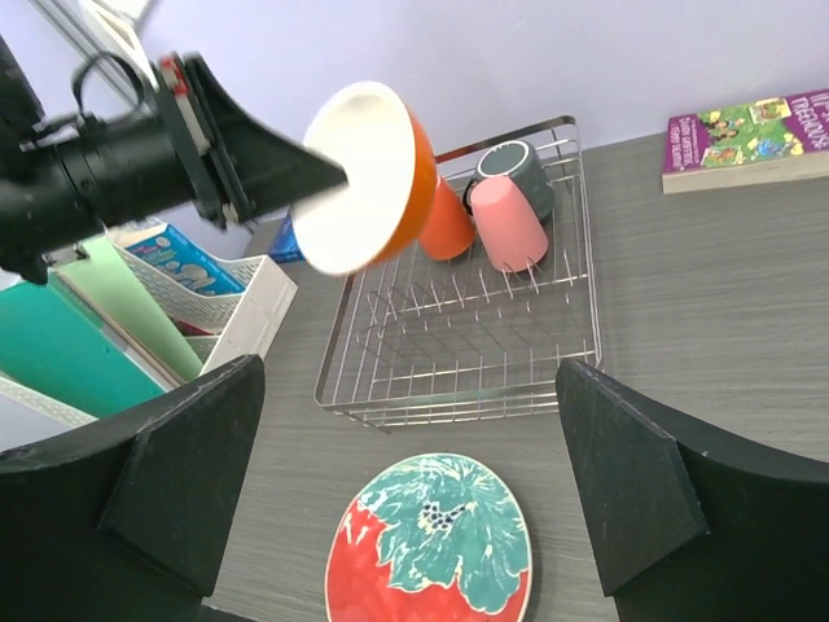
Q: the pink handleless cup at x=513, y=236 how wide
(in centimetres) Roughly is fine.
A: approximately 7 cm
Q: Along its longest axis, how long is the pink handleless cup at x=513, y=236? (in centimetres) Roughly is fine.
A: approximately 12 cm
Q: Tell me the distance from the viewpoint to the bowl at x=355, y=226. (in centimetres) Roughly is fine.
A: approximately 32 cm
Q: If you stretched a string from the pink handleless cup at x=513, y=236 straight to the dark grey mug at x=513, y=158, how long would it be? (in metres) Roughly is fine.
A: approximately 0.11 m
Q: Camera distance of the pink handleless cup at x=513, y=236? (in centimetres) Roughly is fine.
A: approximately 61 cm
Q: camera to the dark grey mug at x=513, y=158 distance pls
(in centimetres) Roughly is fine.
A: approximately 65 cm
